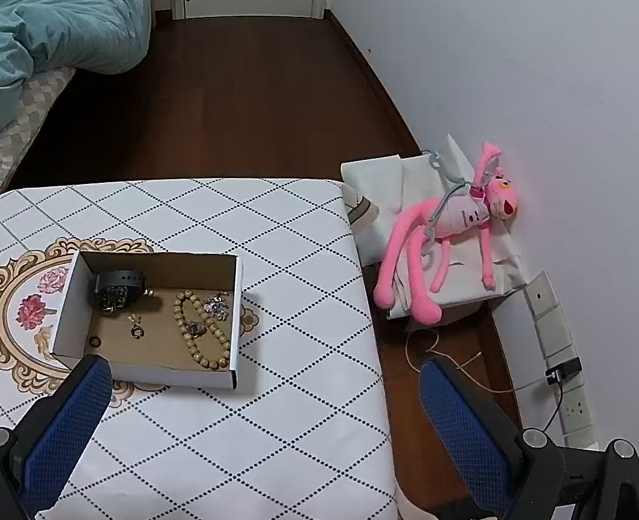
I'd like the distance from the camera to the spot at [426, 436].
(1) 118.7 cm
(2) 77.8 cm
(2)
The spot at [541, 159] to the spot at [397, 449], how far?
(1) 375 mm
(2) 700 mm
(2)
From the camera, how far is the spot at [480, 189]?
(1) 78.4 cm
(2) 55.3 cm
(1)
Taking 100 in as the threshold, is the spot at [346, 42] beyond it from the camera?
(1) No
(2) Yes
(1)
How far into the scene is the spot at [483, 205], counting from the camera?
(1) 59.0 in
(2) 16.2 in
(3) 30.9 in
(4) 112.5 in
(3)
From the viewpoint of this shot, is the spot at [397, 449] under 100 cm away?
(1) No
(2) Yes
(2)
